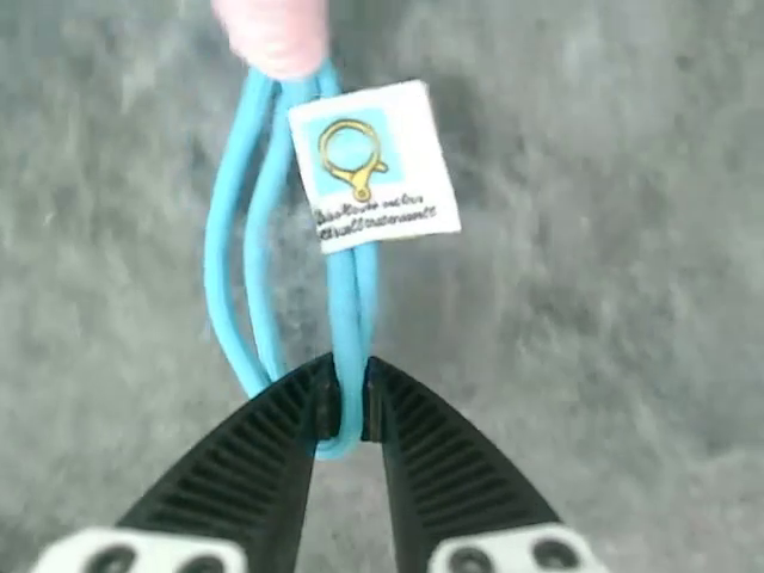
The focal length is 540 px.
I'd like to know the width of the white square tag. about 1.2 inches
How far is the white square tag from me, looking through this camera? about 4.3 inches
